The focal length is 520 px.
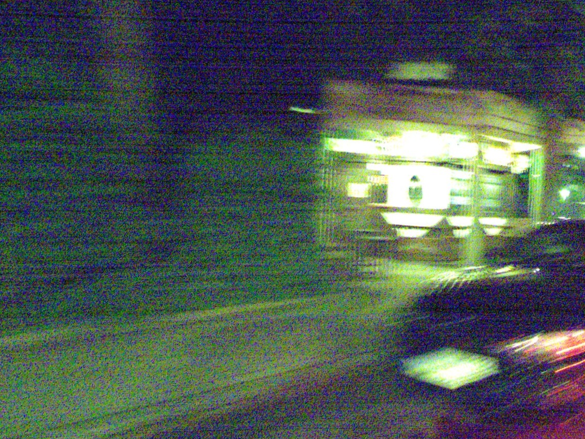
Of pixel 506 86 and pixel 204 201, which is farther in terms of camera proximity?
pixel 506 86

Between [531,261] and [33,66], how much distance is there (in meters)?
5.07

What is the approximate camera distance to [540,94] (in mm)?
8435

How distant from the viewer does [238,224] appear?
648 cm

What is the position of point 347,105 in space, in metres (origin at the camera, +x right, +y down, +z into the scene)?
(0.99, -1.97, 9.15)

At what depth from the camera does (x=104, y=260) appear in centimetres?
581

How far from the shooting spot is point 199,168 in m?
6.40

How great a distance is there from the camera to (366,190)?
469 inches

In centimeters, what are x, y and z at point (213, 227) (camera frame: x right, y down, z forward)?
(-89, 8, 617)

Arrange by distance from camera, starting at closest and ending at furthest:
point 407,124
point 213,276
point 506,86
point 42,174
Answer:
point 42,174, point 213,276, point 506,86, point 407,124

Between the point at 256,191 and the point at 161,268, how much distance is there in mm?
1417

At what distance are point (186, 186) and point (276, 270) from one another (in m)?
1.51

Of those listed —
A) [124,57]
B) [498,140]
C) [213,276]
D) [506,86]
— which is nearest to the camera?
[124,57]

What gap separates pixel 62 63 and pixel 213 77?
521 centimetres

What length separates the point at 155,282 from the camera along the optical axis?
6.46 meters

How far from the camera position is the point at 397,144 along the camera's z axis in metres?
11.7

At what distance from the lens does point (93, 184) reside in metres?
5.70

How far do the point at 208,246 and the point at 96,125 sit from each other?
174 cm

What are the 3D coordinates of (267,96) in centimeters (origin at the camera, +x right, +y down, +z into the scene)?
(-48, -236, 1037)

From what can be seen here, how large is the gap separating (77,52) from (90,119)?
1031 mm

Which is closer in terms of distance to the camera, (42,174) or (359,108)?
(42,174)

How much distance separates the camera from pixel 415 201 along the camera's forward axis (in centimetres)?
1167

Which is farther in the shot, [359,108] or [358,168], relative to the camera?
[358,168]
